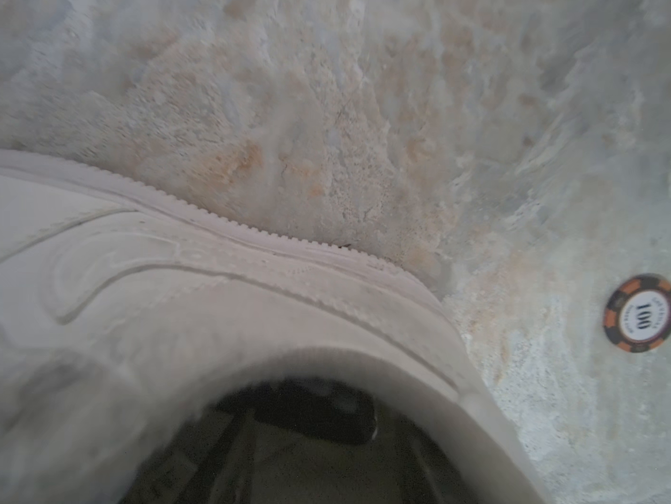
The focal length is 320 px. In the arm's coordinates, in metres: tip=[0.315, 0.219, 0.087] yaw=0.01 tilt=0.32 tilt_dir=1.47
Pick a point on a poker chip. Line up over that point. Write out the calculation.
Poker chip: pixel (641, 313)
Where the gripper would land: (321, 320)
Gap right in the picture: about 0.178 m
Gap up in the picture: about 0.002 m
Picture right, in the arm's axes = (cos(yaw), sin(yaw)) = (cos(0.01), sin(0.01)) = (1.000, 0.010)
Picture up, in the arm's axes = (-sin(yaw), cos(yaw)) = (-0.010, 1.000)
Move = gap right * picture right + gap up * picture up = 0.178 * (1.000, 0.010) + 0.002 * (-0.010, 1.000) = (0.178, 0.004) m
Target = tip + move = (0.315, 0.219) + (0.178, 0.004) = (0.493, 0.223) m
Length of the move = sqrt(0.178^2 + 0.004^2) = 0.178 m
Lined up before moving (within 0.02 m)? 0.178 >= 0.02, so no
